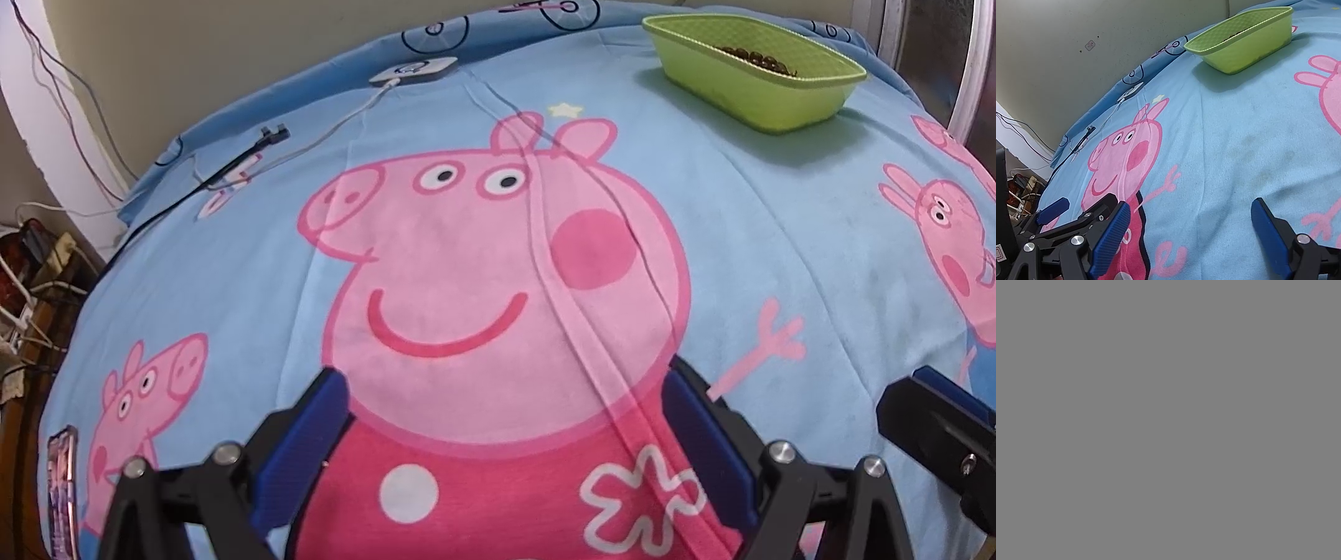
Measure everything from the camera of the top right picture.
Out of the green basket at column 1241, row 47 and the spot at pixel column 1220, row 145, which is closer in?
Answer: It's the spot at pixel column 1220, row 145.
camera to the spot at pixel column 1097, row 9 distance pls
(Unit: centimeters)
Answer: Around 40.1 centimeters.
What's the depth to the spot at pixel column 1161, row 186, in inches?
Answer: The spot at pixel column 1161, row 186 sits about 7.1 inches away.
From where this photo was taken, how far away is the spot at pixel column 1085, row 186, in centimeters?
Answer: The camera is 31.1 centimeters from the spot at pixel column 1085, row 186.
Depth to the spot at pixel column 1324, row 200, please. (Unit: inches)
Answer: About 3.1 inches from the camera.
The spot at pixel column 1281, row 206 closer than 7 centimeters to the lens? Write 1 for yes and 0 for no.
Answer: 0
